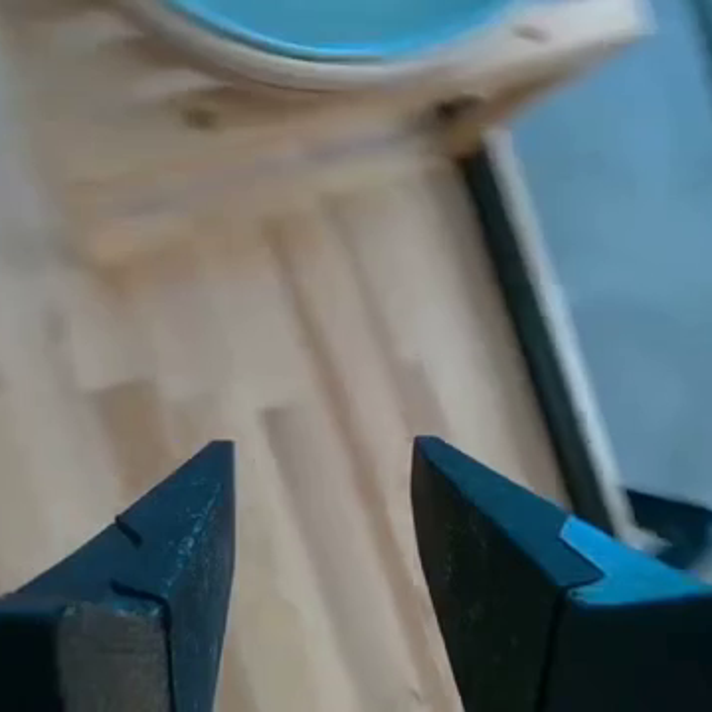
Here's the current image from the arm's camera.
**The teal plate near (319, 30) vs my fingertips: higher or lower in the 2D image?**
higher

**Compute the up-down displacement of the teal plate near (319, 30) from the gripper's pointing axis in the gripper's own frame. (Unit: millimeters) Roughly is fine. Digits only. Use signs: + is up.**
82

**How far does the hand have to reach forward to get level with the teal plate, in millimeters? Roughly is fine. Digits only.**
131

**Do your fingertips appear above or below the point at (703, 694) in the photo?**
above

